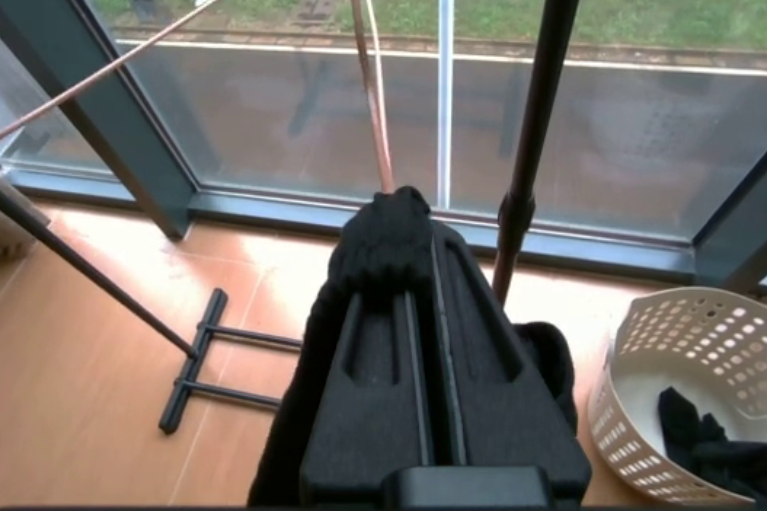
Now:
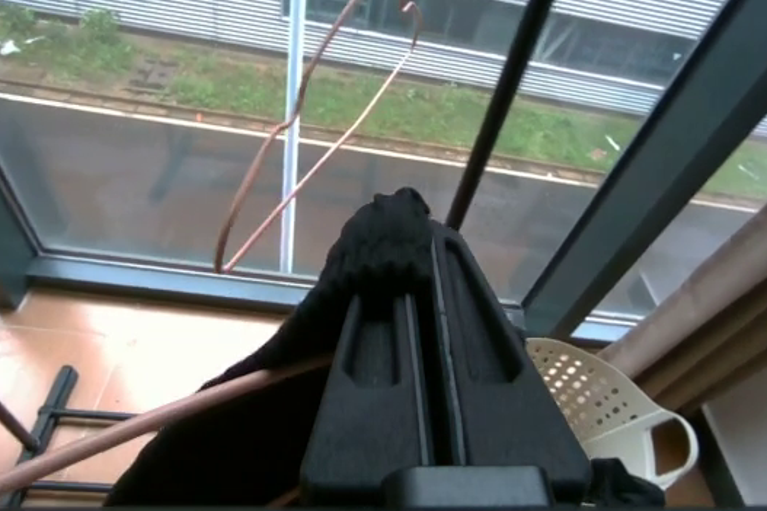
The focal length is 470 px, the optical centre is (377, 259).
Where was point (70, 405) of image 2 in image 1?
[222, 323]
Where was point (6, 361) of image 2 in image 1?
[176, 282]
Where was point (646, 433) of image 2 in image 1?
out of view
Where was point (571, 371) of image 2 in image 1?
[748, 330]
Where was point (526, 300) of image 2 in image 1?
[698, 237]
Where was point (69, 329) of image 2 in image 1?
[222, 256]
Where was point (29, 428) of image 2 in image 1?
[190, 340]
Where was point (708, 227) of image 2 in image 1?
out of view
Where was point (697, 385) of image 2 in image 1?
out of view
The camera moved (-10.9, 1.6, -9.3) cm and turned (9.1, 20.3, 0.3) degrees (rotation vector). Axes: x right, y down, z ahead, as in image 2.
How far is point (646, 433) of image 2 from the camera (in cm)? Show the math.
Match in image 1: out of view, so can't triangulate
Depth ≈ 105.8 cm
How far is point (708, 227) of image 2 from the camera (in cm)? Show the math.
Match in image 1: out of view, so can't triangulate
Depth ≈ 118.9 cm
